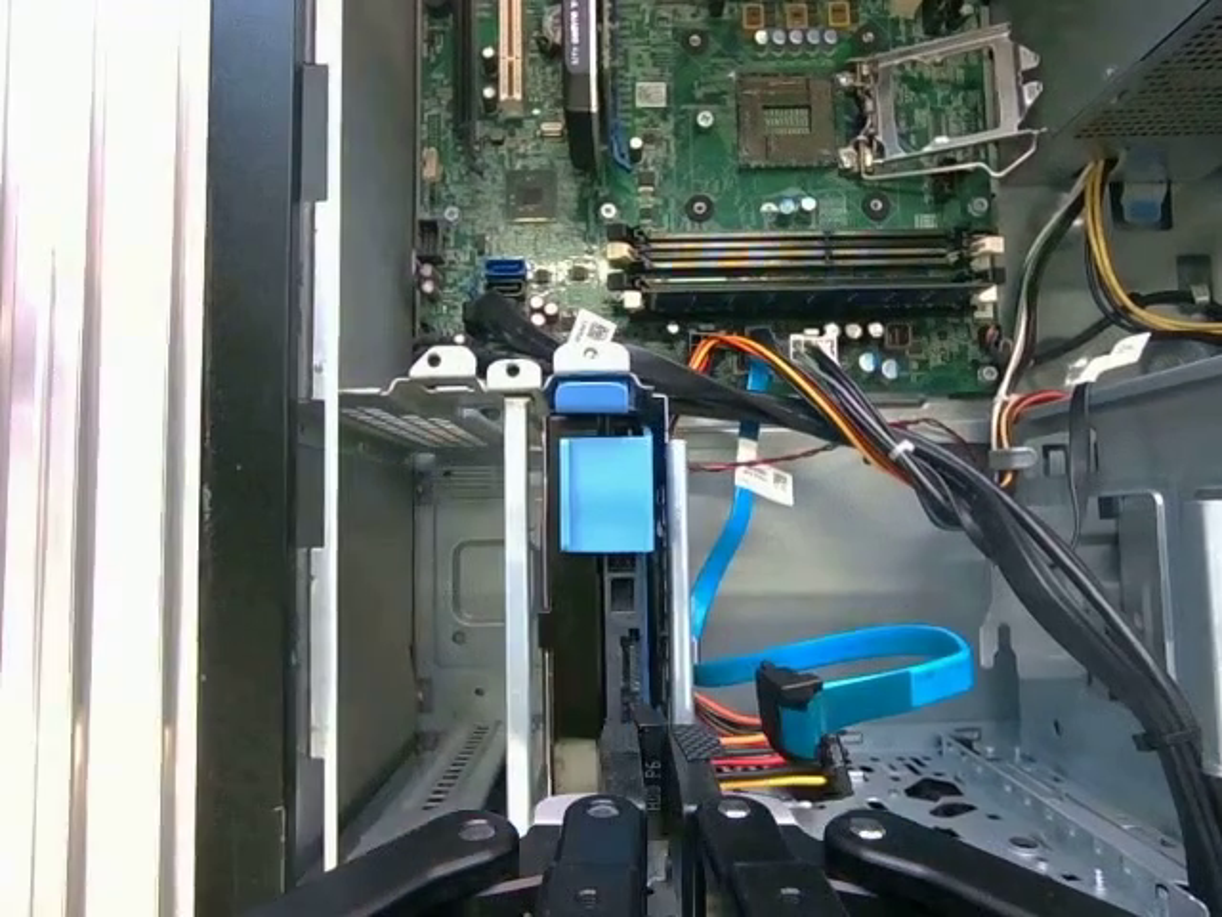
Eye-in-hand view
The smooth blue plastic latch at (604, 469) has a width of 2.1 cm.
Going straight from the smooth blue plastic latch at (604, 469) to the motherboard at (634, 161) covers 19.9 cm.
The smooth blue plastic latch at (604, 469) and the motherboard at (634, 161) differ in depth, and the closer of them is the smooth blue plastic latch.
